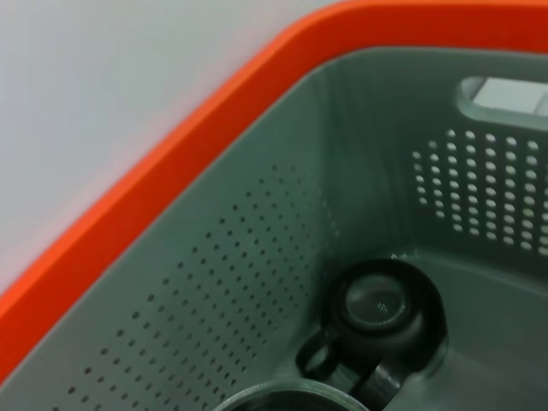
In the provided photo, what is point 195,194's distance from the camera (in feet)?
0.788

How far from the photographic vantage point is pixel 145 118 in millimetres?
225

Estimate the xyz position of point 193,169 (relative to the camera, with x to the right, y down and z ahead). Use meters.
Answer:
(-0.034, -0.018, 0.236)

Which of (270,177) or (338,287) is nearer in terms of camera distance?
(270,177)

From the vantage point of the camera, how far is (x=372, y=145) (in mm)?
298

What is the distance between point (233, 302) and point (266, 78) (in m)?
0.122

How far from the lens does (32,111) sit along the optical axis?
19.1cm

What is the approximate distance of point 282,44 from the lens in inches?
9.82

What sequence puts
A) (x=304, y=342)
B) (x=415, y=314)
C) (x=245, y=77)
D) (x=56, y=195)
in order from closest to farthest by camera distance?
(x=56, y=195), (x=245, y=77), (x=415, y=314), (x=304, y=342)

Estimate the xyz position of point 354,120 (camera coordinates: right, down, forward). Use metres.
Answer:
(0.048, -0.049, 0.287)

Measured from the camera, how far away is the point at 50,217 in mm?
208

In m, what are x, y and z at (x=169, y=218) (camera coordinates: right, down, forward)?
(-0.044, 0.004, 0.233)

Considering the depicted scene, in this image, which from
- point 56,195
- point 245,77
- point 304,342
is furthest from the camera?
point 304,342

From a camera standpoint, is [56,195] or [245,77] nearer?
[56,195]

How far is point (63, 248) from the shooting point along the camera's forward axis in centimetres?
20.6

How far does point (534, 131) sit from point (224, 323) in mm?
182

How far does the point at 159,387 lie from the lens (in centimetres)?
26.4

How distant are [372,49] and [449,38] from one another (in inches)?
1.49

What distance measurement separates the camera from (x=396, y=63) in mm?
255

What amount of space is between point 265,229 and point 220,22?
0.355 ft

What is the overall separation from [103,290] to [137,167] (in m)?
0.054

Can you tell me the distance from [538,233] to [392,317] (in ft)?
0.302

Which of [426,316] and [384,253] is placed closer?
[426,316]
